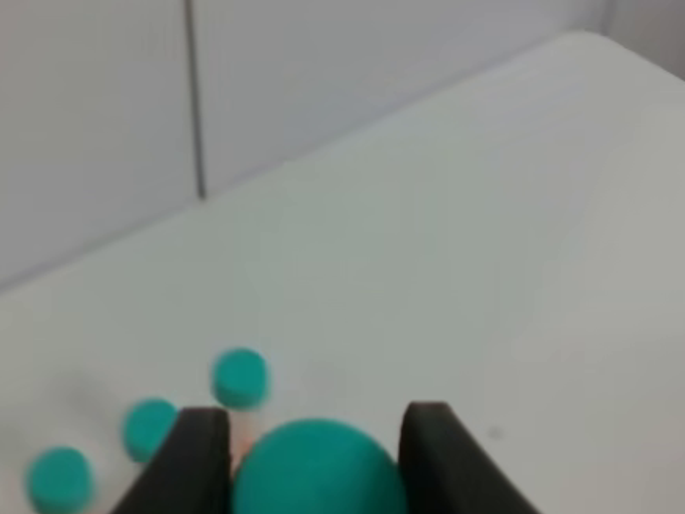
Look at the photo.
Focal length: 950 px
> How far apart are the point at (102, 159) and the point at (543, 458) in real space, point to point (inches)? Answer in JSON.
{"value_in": 10.9}
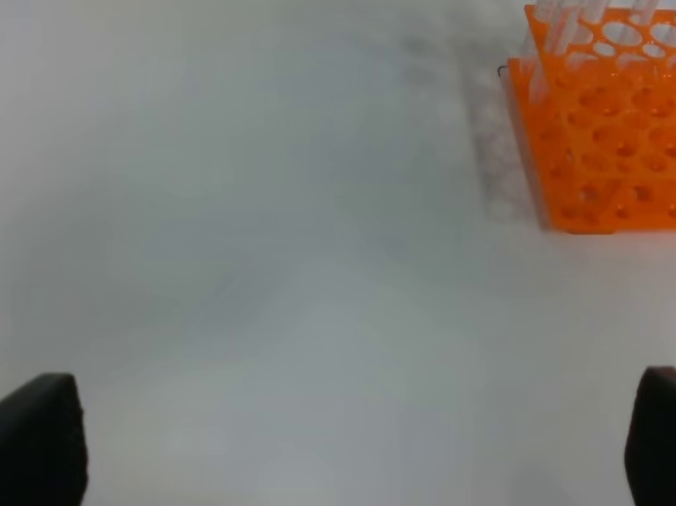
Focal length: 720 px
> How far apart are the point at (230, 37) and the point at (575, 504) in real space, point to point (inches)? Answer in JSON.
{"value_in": 16.6}
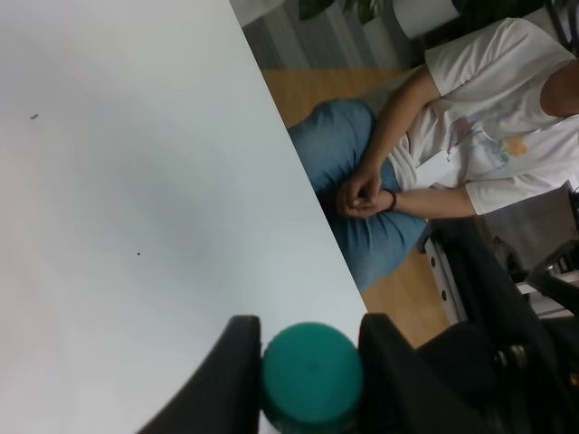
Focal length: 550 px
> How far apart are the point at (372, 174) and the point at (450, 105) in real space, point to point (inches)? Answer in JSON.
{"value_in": 9.6}
